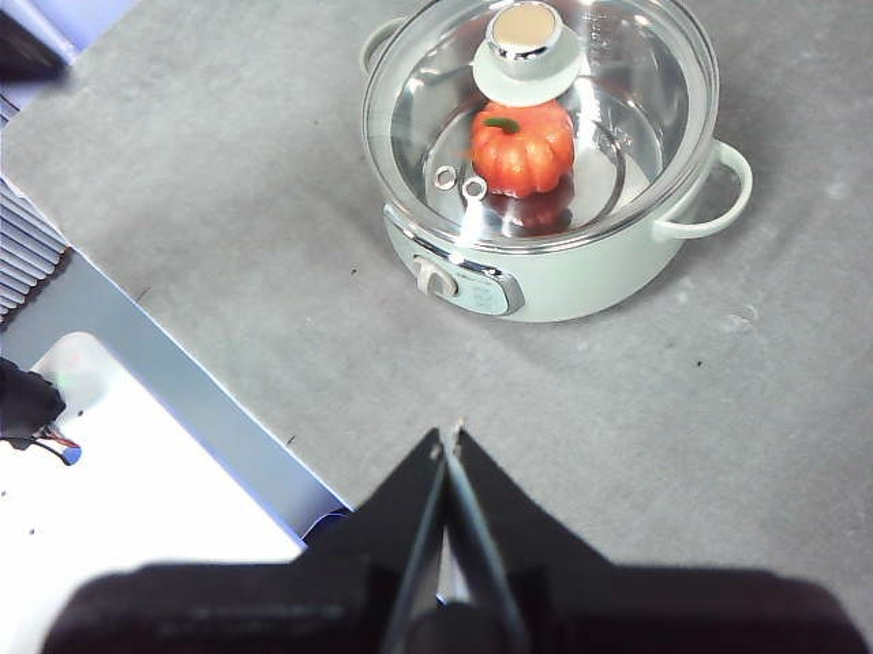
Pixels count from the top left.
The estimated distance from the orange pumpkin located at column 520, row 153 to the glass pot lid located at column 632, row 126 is 11.4 centimeters.
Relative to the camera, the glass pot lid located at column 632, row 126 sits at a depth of 49.7 centimeters.
